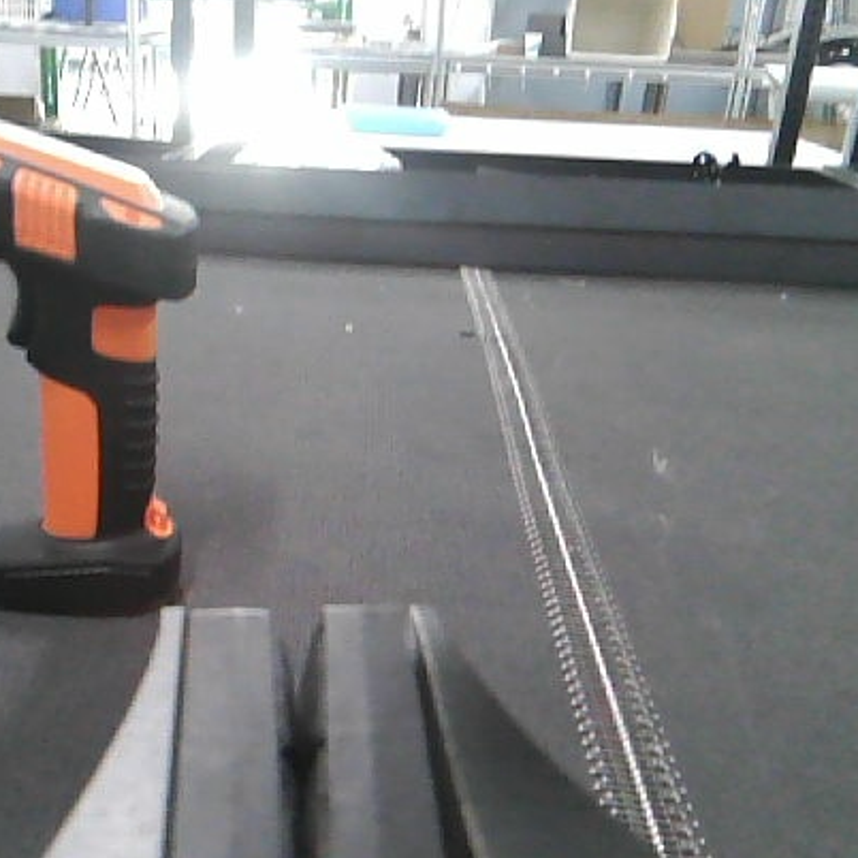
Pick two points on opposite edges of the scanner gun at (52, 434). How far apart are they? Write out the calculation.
Actual size ≈ 18.3 cm
Endpoints: (52, 137), (52, 613)
Apparent size = 613 - 137 = 476 px
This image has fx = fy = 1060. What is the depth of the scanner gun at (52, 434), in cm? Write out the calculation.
Distance = focal length × actual size / apparent size = 1060 × 18.3 / 476 = 40.8 cm
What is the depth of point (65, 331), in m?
0.39
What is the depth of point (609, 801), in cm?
33.7
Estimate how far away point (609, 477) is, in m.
0.56
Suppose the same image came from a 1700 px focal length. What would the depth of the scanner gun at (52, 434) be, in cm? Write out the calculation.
Distance = focal length × actual size / apparent size = 1700 × 18.3 / 476 = 65.4 cm
